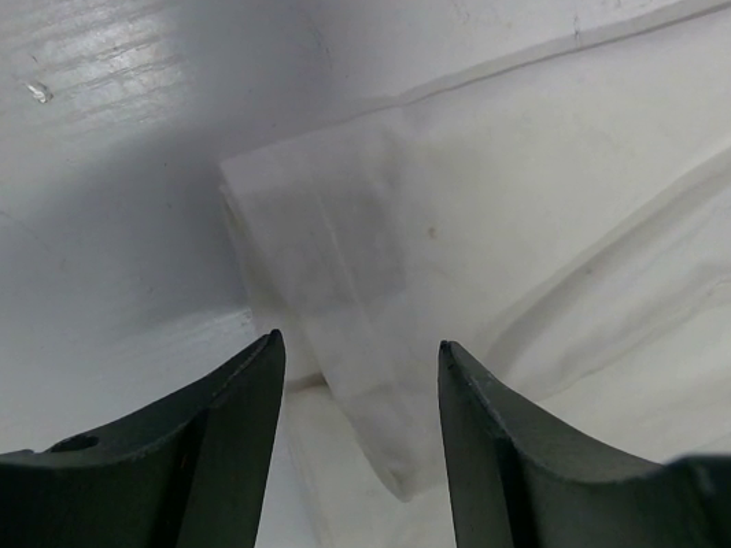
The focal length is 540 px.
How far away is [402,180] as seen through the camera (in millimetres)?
169

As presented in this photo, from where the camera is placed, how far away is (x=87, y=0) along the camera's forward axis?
5.26 inches

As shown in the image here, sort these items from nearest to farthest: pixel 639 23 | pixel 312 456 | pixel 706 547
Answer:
pixel 706 547 < pixel 639 23 < pixel 312 456

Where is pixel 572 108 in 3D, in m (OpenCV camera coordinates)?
(0.067, -0.053, 0.172)

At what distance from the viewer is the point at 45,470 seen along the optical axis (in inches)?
1.80

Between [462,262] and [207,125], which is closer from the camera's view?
[207,125]

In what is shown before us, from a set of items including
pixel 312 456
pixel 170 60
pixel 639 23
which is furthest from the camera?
pixel 312 456

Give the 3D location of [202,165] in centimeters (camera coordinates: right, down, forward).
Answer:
(-4.6, -3.1, 15.4)

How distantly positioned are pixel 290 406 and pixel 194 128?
0.099 m

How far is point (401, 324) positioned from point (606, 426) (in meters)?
0.115

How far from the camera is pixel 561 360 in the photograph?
0.692ft

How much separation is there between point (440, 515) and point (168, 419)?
174mm

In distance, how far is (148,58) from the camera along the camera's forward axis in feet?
0.463

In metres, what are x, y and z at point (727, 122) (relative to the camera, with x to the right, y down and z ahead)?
(0.130, -0.054, 0.188)

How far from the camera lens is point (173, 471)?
7.3cm

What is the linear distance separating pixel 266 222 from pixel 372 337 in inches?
2.14

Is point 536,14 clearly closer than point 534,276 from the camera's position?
Yes

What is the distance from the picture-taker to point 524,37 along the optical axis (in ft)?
0.531

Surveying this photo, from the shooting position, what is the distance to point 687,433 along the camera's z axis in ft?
0.815

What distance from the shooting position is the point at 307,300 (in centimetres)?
17.6

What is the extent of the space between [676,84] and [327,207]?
125 mm

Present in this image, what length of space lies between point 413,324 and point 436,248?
1.11 inches

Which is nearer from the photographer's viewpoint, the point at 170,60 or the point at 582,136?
the point at 170,60
